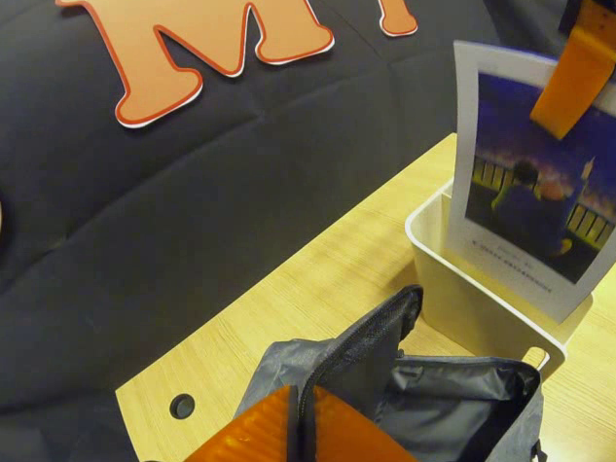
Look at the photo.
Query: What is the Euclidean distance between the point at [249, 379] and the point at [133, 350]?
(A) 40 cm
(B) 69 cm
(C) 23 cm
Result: C
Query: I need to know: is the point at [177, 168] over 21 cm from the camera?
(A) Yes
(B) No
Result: A
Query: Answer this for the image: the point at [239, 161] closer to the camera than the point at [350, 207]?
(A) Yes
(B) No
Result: A
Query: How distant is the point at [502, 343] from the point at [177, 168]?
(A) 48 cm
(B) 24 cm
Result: A
